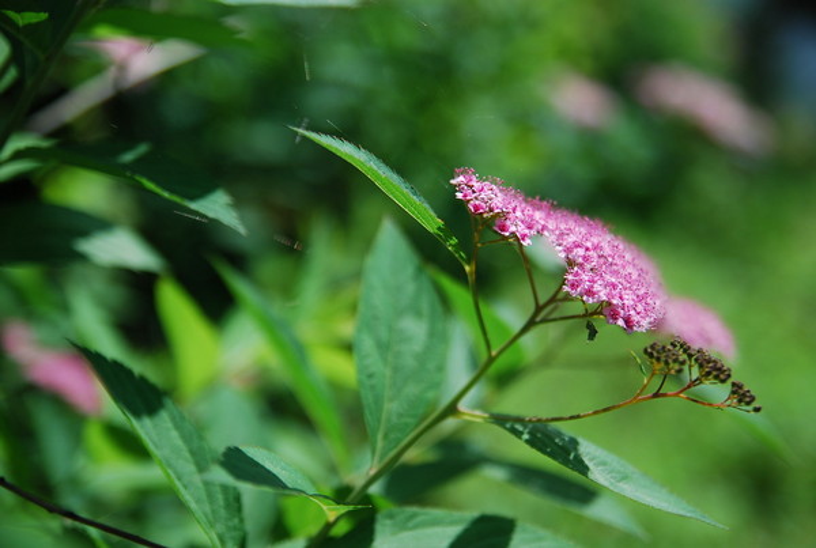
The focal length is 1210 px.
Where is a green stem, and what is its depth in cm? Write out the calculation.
Position in the image: (475, 291)
Endpoints: (473, 227), (488, 355)
Size in the image = √((488 - 473)² + (355 - 227)²) = 129 px
Actual size ≈ 3.0 cm
Distance = focal length × actual size / size in the image = 1210 × 3.0 / 129 = 28.1 cm
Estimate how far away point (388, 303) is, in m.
0.343
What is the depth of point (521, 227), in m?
0.272
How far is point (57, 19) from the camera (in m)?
0.307
